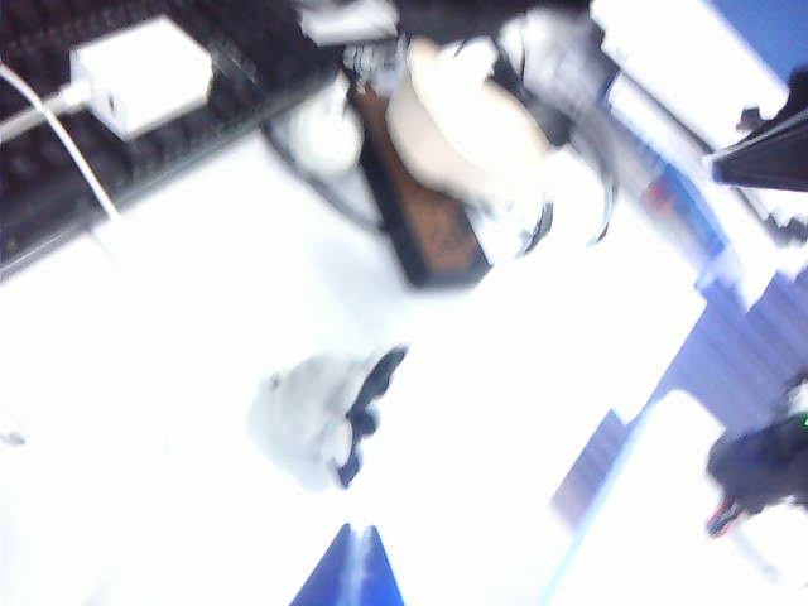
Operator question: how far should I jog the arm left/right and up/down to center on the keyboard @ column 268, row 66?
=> 10.7 cm left; 2.5 cm up
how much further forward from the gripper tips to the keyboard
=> ~41.1 cm
